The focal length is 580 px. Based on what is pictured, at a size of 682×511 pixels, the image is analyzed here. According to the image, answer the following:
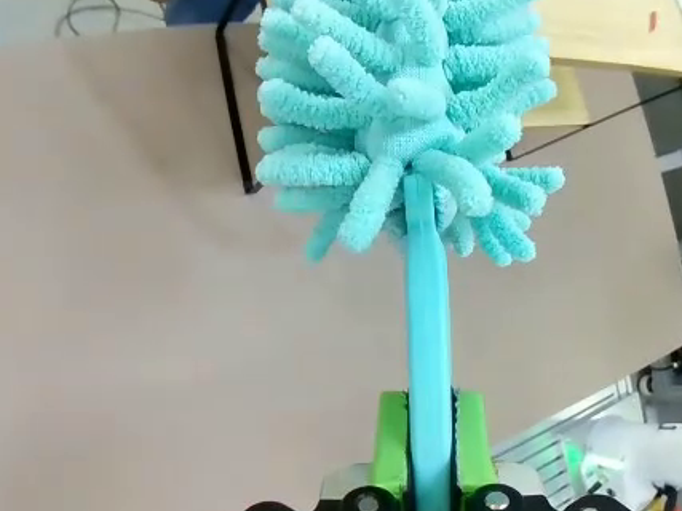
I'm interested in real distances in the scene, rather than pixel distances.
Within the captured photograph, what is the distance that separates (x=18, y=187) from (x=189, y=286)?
214 mm

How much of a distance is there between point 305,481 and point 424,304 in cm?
55.3

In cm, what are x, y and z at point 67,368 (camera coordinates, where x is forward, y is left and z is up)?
(53.7, 27.9, -11.2)

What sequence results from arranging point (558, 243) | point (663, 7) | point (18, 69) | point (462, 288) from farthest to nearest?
point (558, 243), point (462, 288), point (18, 69), point (663, 7)

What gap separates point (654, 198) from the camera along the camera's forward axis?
96.4cm

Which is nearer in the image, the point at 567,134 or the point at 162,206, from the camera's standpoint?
the point at 162,206

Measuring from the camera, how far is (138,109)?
60.6cm

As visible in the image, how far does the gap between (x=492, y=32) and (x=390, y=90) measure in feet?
0.112

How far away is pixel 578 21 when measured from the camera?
42.6 centimetres

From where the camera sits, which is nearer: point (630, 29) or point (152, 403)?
point (630, 29)

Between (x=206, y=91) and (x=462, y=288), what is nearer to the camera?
(x=206, y=91)

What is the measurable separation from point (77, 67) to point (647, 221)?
93.7cm

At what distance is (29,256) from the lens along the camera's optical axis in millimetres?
537

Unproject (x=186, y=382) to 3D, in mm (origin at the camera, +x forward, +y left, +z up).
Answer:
(586, 164, -132)

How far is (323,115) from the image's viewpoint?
0.132m

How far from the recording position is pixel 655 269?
36.74 inches

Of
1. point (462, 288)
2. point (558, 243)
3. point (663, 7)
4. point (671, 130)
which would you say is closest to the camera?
point (663, 7)

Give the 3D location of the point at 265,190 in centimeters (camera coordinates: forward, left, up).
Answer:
(65.8, 8.6, 7.4)

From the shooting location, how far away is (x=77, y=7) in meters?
1.381

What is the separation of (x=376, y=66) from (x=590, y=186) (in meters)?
0.866

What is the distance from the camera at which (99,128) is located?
1.923 ft

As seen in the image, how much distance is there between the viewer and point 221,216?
2.068 feet

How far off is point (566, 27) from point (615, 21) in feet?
0.258
